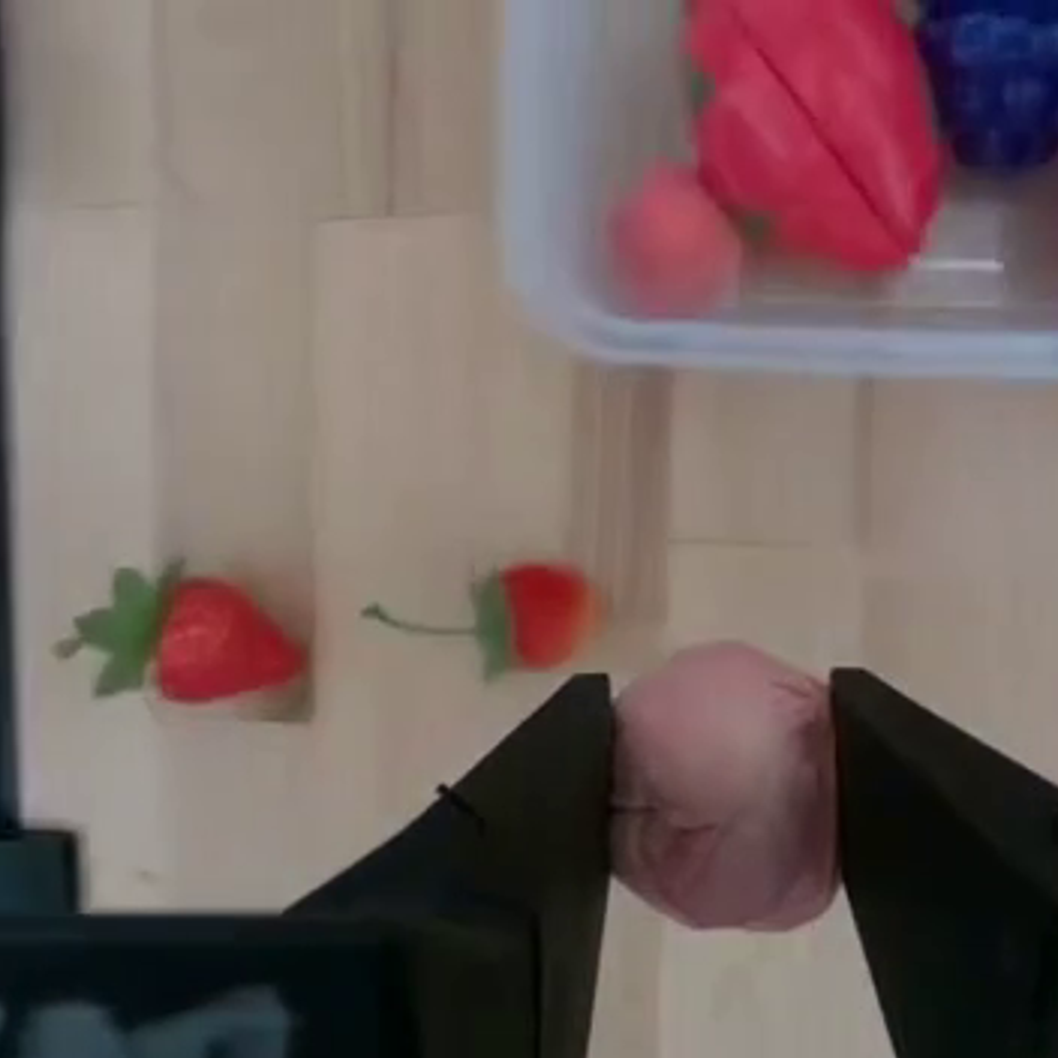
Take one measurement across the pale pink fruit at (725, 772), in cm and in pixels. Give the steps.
True size ≈ 2.9 cm
Edges: (725, 641), (725, 927)
Size in pixels = 927 - 641 = 286 px
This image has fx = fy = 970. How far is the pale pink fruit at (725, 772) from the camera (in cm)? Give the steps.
Distance = focal length × true size / size in pixels = 970 × 2.9 / 286 = 9.8 cm
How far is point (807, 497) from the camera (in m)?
0.233
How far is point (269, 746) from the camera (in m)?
0.263
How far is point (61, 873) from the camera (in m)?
0.270
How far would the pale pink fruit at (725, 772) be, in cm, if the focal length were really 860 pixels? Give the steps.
Distance = focal length × true size / size in pixels = 860 × 2.9 / 286 = 8.7 cm
